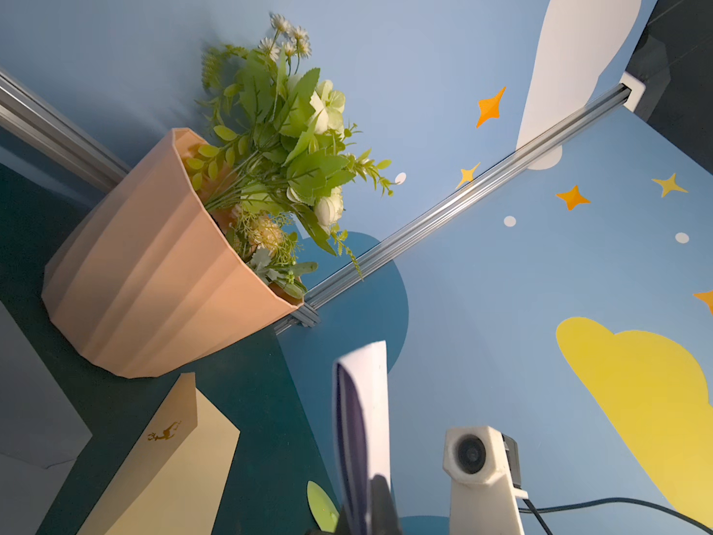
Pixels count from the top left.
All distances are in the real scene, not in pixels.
Going straight from the point at (28, 211) to the point at (188, 514) covers 31.3 cm.
Looking through the camera, the point at (240, 40) is about 35.6 cm away.
From the point at (243, 503) to the point at (291, 6) it is 51.2 cm.
The estimated depth of the point at (477, 260) from the camera is 69.5 cm.
The direct distance between the point at (477, 260) and the point at (240, 40) works out to 54.7 cm.
Between the point at (188, 514) and the point at (291, 6), the one that lies farther from the camera is the point at (291, 6).
